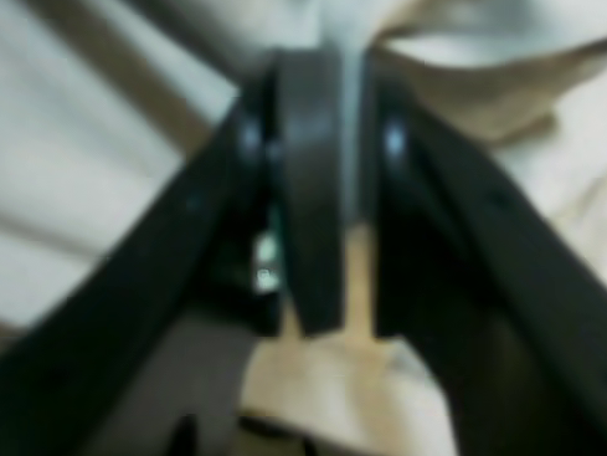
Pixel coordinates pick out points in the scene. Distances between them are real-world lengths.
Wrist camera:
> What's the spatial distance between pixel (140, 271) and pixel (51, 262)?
0.088 metres.
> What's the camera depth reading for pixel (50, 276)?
0.156 metres.
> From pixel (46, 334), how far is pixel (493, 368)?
0.046 metres.
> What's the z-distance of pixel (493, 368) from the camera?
0.075 metres.
